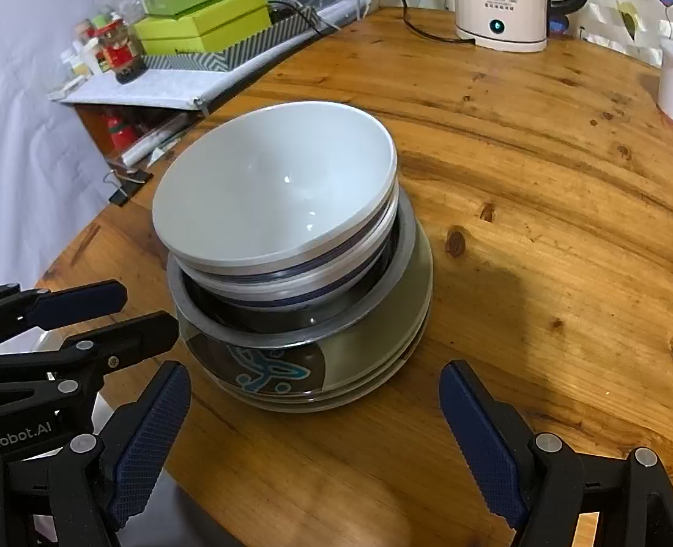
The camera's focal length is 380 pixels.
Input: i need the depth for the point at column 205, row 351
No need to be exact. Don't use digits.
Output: nineteen centimetres
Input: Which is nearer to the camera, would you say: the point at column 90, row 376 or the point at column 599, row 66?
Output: the point at column 90, row 376
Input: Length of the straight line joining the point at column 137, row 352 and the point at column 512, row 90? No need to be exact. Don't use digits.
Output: forty-two centimetres
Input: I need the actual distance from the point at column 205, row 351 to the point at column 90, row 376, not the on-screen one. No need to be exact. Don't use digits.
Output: eight centimetres
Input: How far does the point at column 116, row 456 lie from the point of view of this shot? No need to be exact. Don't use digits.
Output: six centimetres
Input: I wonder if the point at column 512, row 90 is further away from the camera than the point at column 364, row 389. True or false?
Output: true
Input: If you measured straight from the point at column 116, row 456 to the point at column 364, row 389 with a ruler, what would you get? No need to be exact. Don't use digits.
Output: thirteen centimetres
